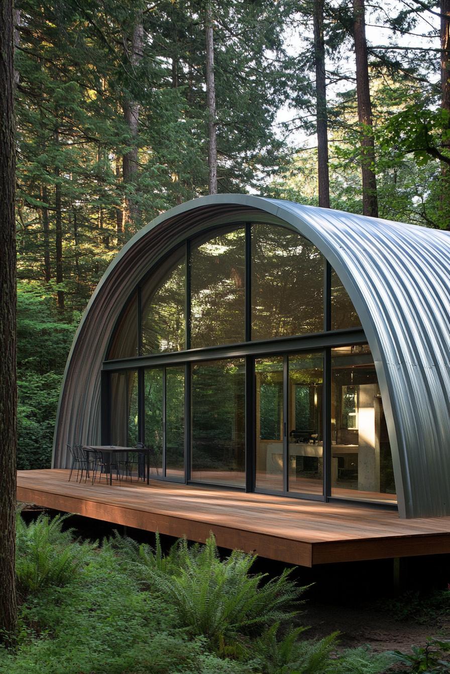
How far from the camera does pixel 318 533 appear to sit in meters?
6.73

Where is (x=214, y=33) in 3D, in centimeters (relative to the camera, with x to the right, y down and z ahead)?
(-34, -1011, 2431)

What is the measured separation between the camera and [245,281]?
1169 cm

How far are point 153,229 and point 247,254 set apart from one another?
2.34m

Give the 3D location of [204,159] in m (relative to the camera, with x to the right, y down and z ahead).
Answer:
(-0.70, -5.92, 24.41)

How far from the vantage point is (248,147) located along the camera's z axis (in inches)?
1005

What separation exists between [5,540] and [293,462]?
19.8ft

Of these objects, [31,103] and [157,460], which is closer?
[157,460]

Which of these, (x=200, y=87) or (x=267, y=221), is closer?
(x=267, y=221)

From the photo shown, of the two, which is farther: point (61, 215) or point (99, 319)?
point (61, 215)

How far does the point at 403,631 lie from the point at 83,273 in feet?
59.8

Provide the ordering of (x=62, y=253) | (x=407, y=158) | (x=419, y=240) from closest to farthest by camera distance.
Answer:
(x=419, y=240) → (x=62, y=253) → (x=407, y=158)

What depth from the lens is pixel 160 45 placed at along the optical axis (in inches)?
932

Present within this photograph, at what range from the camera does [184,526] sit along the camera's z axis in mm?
7992

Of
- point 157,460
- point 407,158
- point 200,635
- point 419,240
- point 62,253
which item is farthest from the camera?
point 407,158

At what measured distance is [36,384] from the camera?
17812 millimetres

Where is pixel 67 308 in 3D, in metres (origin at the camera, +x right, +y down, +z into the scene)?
(-4.95, -0.89, 22.92)

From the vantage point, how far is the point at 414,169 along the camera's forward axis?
91.8 feet

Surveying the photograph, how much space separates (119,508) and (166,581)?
3766mm

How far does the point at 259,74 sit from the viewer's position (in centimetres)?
2517

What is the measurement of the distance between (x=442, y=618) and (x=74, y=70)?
58.7 feet

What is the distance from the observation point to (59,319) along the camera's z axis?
23.0 m

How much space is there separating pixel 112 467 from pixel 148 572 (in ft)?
25.9
